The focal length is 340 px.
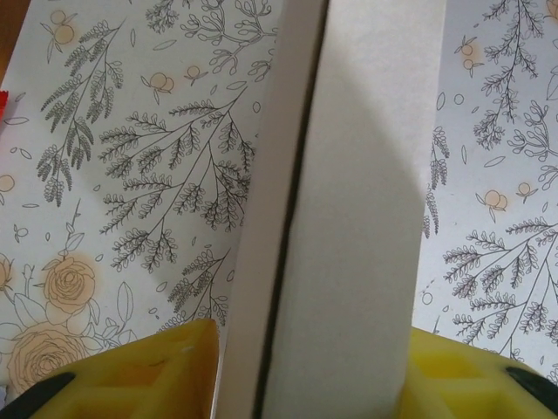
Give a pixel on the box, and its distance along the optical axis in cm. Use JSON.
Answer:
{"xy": [349, 219], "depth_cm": 5.6}

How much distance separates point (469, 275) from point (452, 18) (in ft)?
0.50

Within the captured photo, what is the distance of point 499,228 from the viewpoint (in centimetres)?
19.2

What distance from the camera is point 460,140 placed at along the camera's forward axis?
0.645 feet

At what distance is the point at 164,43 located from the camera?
194 millimetres

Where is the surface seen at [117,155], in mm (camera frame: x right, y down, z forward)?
(-91, -30, 186)

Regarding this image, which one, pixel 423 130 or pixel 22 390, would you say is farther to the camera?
pixel 22 390

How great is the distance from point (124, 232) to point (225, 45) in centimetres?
12.0

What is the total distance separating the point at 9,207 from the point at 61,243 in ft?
0.11

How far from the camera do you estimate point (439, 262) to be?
189 millimetres

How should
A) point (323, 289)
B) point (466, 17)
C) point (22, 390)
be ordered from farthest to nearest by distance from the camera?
point (466, 17) → point (22, 390) → point (323, 289)

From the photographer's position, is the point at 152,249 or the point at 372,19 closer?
the point at 372,19

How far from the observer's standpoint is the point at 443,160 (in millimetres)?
195

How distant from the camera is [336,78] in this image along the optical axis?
0.06 m

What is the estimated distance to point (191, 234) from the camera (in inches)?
7.24

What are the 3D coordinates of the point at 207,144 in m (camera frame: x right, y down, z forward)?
(-0.042, -0.037, 0.189)

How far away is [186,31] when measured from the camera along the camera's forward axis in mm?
195

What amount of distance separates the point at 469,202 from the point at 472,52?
0.09 metres
